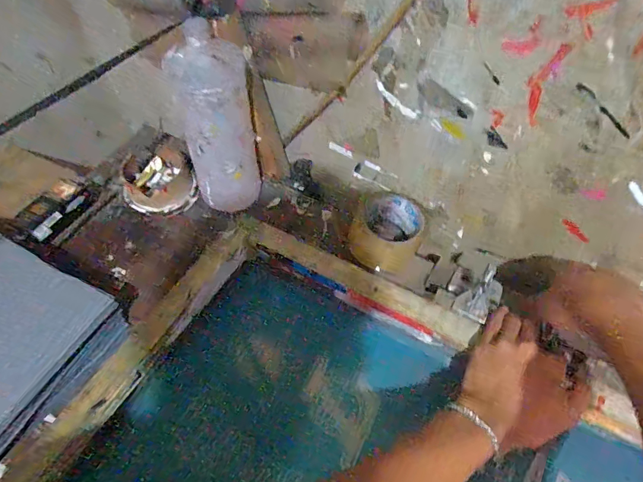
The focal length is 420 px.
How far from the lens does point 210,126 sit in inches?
17.73

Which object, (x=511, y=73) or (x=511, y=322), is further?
(x=511, y=322)

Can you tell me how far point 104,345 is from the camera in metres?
0.436

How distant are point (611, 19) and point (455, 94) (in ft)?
0.432

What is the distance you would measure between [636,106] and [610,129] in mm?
26

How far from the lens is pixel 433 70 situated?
1.320 feet

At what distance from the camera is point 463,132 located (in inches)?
17.00

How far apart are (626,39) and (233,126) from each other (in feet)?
1.178

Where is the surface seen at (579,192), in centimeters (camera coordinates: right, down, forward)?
(25.5, -4.8, 41.1)

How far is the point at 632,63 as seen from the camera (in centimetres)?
31.3

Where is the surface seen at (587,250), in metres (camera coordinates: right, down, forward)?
(0.290, 0.011, 0.452)

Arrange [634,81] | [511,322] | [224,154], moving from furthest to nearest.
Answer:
[224,154] → [511,322] → [634,81]

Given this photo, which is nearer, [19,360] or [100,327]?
[19,360]

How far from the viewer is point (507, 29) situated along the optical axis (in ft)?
1.132

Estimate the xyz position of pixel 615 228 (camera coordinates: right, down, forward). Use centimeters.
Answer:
(29.7, -1.3, 41.9)

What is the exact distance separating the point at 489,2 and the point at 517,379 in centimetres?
31.8

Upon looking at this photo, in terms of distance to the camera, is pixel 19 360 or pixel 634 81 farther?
pixel 19 360

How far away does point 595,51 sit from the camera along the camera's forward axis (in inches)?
12.66

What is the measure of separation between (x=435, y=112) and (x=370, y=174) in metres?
0.130

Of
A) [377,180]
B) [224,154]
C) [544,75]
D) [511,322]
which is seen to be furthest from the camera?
[377,180]

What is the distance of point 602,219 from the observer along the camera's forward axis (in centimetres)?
41.9

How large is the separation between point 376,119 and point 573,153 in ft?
0.672

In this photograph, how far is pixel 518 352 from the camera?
0.376 meters
